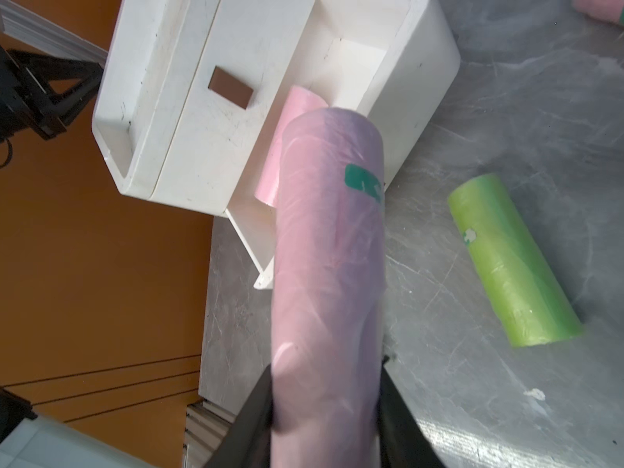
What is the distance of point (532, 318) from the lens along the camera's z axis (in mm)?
182

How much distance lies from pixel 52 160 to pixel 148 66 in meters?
0.345

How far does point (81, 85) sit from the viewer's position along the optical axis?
35.3 cm

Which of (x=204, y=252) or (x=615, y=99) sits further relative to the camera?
(x=204, y=252)

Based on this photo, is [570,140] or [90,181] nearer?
[570,140]

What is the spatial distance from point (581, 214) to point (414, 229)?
14.3 cm

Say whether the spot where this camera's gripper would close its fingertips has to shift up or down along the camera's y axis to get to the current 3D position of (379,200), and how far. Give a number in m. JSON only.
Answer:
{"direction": "up", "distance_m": 0.060}

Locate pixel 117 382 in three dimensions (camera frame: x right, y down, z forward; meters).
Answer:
(-0.406, 0.289, 0.576)

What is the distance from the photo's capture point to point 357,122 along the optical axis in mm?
90

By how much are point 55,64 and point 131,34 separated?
3.67 inches

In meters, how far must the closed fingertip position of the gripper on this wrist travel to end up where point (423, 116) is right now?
0.220

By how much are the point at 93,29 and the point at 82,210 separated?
0.368 m

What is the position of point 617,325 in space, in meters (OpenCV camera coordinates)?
(0.224, 0.062, 0.181)

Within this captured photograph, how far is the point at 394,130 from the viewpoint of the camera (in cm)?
21.9

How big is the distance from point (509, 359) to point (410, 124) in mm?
212

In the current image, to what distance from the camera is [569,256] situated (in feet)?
0.672

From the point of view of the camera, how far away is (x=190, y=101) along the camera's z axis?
245 millimetres

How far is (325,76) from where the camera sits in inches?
12.47

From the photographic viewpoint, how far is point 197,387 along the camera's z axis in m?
0.677

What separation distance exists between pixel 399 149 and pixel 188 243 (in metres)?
0.613

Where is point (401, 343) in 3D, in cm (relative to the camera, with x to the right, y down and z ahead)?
(10.3, 11.6, 29.6)

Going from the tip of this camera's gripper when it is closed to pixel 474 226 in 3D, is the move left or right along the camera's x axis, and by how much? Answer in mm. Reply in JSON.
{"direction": "right", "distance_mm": 135}

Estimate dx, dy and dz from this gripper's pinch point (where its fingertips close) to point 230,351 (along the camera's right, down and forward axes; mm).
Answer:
(-172, 176, 459)

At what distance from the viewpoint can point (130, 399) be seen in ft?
1.931

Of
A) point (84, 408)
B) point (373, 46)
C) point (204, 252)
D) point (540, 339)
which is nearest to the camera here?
point (540, 339)

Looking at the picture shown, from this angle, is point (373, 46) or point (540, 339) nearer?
point (540, 339)

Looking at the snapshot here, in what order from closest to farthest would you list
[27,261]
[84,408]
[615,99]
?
[615,99], [27,261], [84,408]
